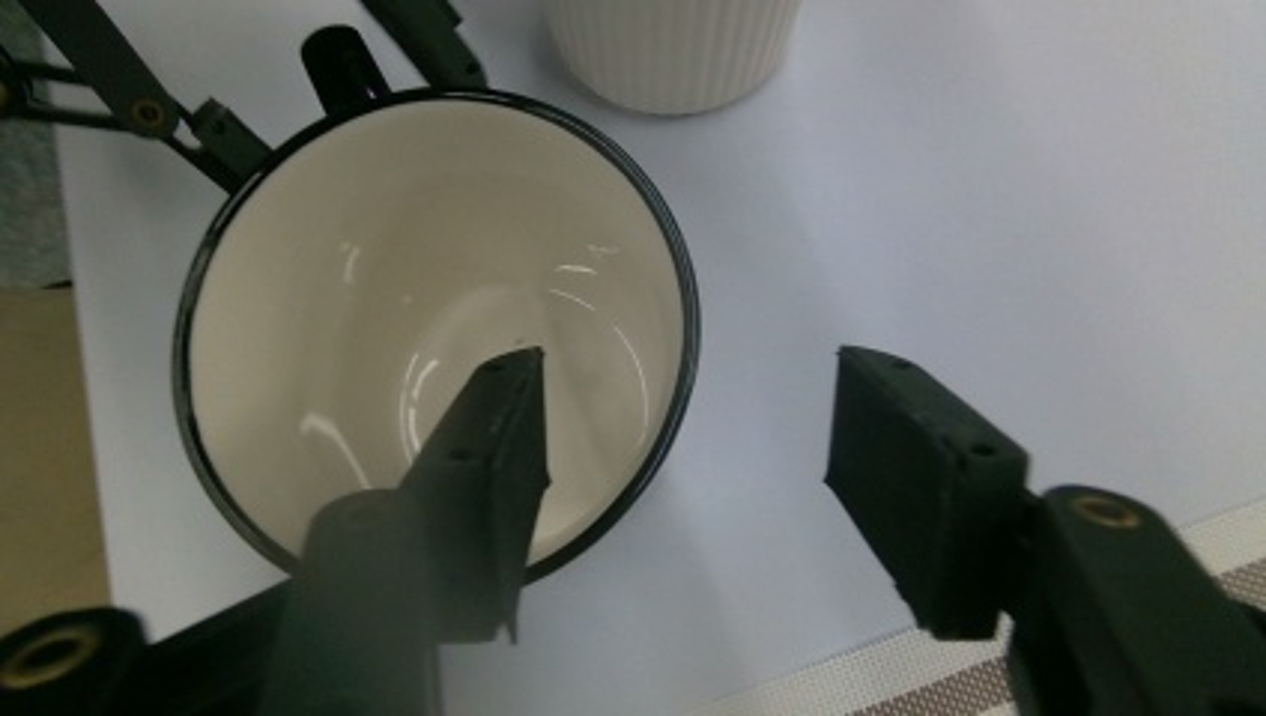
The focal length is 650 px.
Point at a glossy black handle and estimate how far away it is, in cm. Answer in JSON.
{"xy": [341, 67], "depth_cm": 14.0}
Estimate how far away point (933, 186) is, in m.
0.218
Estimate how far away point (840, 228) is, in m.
0.214
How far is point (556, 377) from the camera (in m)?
0.199
